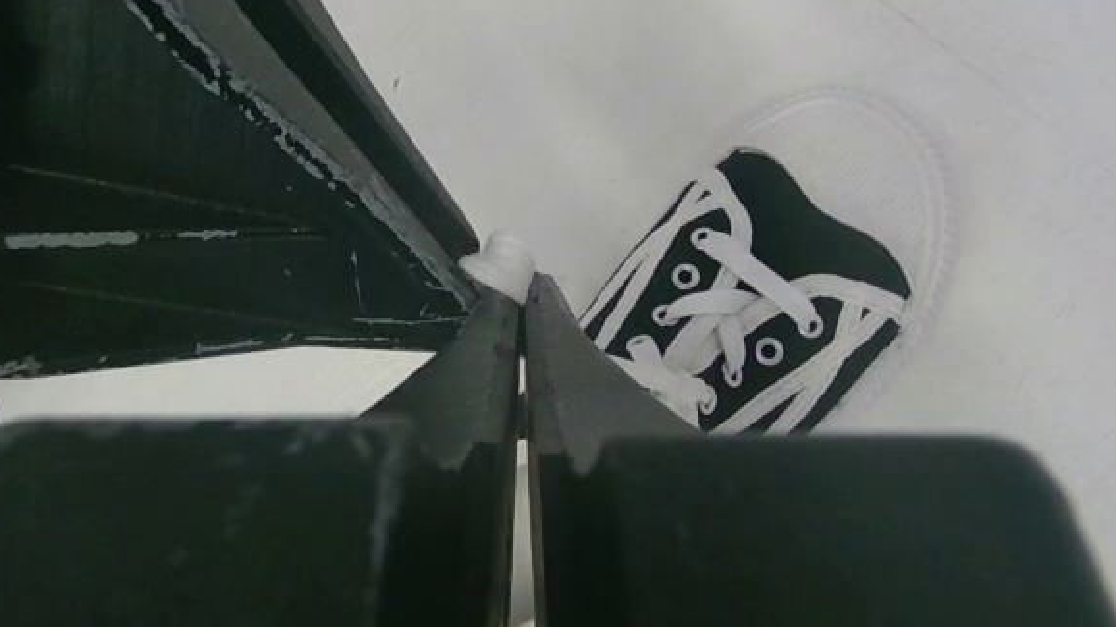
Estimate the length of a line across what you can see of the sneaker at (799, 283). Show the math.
Real size ≈ 8.0 cm
Edges: (699, 179), (874, 360)
Size in the image = √((874 - 699)² + (360 - 179)²) = 252 px
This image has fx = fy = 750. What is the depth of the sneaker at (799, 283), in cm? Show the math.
Depth = focal length · real size / size in the image = 750 · 8.0 / 252 = 23.8 cm
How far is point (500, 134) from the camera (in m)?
0.338
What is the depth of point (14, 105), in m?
0.094
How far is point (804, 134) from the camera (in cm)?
25.7
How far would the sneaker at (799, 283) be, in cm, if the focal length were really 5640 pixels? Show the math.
Depth = focal length · real size / size in the image = 5640 · 8.0 / 252 = 179.0 cm
